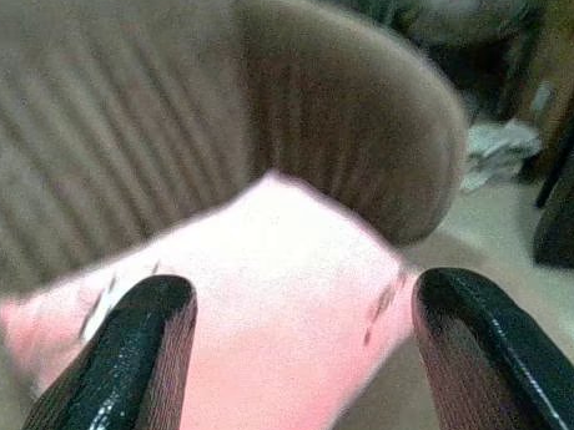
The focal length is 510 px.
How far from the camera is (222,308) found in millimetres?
426

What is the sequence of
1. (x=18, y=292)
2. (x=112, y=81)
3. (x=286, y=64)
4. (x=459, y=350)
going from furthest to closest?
(x=286, y=64) → (x=112, y=81) → (x=18, y=292) → (x=459, y=350)

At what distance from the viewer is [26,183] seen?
449 millimetres

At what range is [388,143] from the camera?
690 millimetres

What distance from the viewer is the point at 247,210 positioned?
54.4cm

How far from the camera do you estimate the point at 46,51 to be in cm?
49.7

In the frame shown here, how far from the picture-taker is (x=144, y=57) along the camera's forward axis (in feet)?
1.88

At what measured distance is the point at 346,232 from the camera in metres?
0.55

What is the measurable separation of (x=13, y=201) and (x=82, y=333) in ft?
0.46

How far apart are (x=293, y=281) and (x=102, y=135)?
24.9 centimetres

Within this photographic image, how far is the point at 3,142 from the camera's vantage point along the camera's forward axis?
0.44 metres

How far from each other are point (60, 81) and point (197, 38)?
18.4cm

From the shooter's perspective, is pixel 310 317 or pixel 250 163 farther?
pixel 250 163

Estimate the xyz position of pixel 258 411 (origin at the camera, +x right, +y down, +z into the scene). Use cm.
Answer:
(-2.2, 15.1, 38.3)

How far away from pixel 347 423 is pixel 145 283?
43.8 cm

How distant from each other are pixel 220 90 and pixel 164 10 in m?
0.11

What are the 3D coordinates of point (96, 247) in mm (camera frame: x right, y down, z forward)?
(-193, 33, 507)

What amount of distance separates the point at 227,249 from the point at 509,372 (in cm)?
42.3

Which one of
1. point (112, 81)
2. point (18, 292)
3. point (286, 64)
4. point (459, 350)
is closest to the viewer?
point (459, 350)

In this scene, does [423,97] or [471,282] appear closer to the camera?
[471,282]

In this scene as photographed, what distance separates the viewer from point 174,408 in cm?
7.9

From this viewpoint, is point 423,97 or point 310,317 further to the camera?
point 423,97

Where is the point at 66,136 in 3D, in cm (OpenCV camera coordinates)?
(-21.4, -7.6, 49.2)
